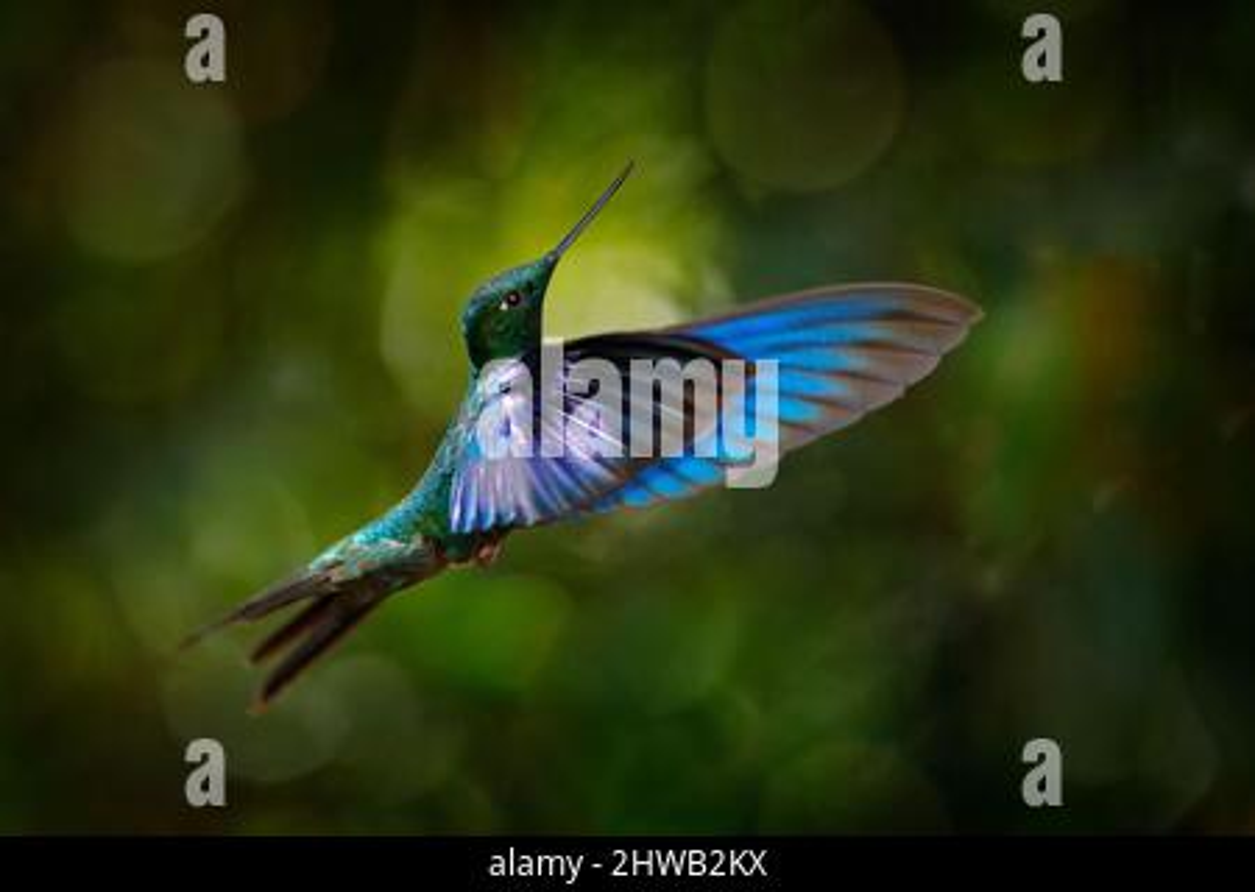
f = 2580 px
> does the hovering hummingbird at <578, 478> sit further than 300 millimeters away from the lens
Yes.
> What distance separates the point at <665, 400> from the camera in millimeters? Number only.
598
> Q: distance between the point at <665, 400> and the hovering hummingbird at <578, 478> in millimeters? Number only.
31
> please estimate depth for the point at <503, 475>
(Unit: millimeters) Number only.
598
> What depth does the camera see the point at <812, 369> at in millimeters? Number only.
611
